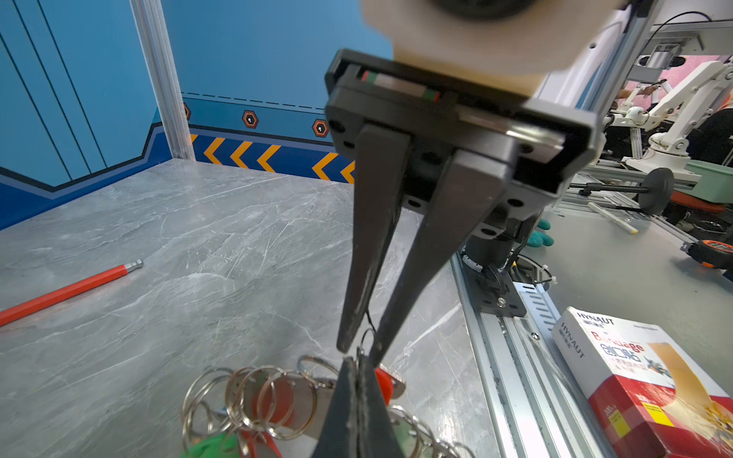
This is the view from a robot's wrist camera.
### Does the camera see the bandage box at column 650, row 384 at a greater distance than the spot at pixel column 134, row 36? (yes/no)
no

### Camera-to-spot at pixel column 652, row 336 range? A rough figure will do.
I'd say 281 millimetres.

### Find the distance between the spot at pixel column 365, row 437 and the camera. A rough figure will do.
It's roughly 61 millimetres from the lens.

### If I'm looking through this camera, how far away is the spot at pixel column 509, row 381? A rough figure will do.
Roughly 274 millimetres from the viewpoint.

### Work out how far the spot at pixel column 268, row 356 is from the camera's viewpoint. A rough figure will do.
270 millimetres from the camera.

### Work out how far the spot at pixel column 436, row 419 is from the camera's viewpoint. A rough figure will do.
236 millimetres from the camera.

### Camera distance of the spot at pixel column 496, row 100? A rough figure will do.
Depth: 91 millimetres.

